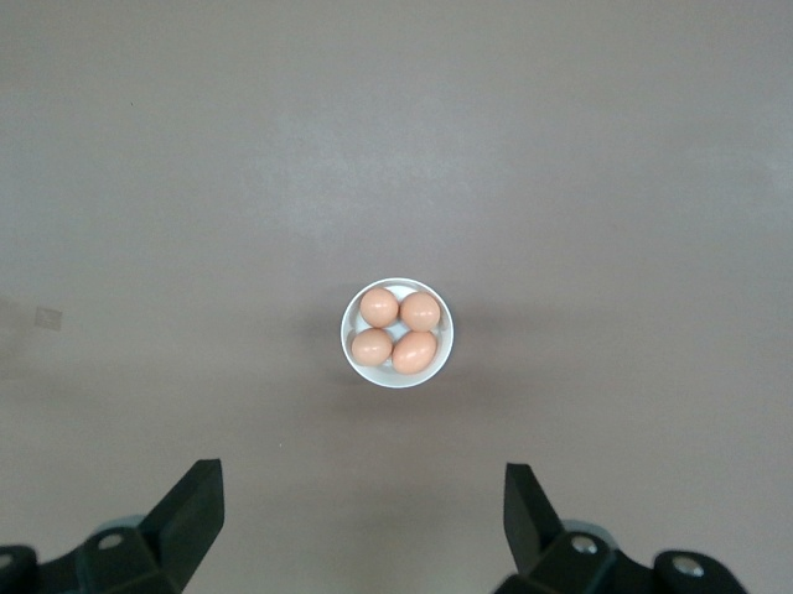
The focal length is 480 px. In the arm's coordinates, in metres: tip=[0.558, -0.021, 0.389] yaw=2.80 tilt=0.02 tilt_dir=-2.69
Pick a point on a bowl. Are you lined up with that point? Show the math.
Bowl: at (384, 374)
Going straight down, the gripper lands at: (382, 321)
Gap right in the picture ≈ 0.002 m
Gap up in the picture ≈ -0.061 m
Picture right, in the arm's axes = (cos(yaw), sin(yaw)) = (cos(2.80), sin(2.80)) = (-0.942, 0.335)
Picture up, in the arm's axes = (-sin(yaw), cos(yaw)) = (-0.335, -0.942)
Move = gap right · picture right + gap up · picture up = 0.002 · (-0.942, 0.335) + (-0.061) · (-0.335, -0.942) = (0.019, 0.058) m
Goal = tip + move = (0.558, -0.021) + (0.019, 0.058) = (0.577, 0.037) m
Length of the move = √(0.019² + 0.058²) = 0.061 m
Lined up (within 0.02 m)? 0.061 ≥ 0.02, so no
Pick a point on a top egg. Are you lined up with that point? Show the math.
Top egg: at (378, 303)
Going straight down, the gripper lands at: (382, 321)
Gap right in the picture ≈ -0.004 m
Gap up in the picture ≈ 0.019 m
Picture right, in the arm's axes = (cos(yaw), sin(yaw)) = (cos(2.80), sin(2.80)) = (-0.942, 0.335)
Picture up, in the arm's axes = (-sin(yaw), cos(yaw)) = (-0.335, -0.942)
Move = gap right · picture right + gap up · picture up = -0.004 · (-0.942, 0.335) + 0.019 · (-0.335, -0.942) = (-0.003, -0.019) m
Goal = tip + move = (0.558, -0.021) + (-0.003, -0.019) = (0.555, -0.040) m
Length of the move = √((-0.003)² + (-0.019)²) = 0.019 m
Lined up (within 0.02 m)? 0.019 < 0.02, so yes
